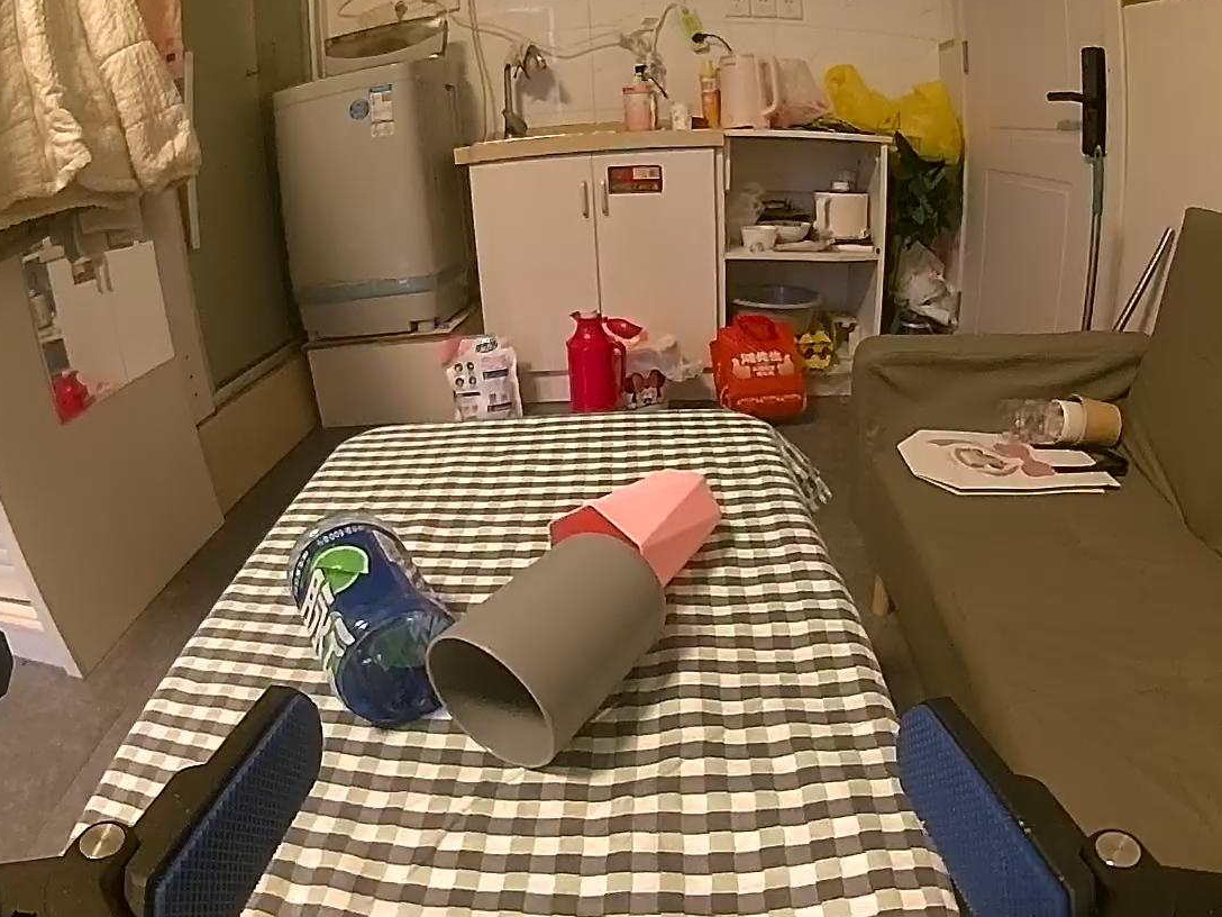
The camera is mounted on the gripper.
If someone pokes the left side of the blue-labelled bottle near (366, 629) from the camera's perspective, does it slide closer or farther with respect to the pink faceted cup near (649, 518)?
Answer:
Closer
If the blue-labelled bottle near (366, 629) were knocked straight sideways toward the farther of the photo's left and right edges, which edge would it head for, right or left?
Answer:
Right
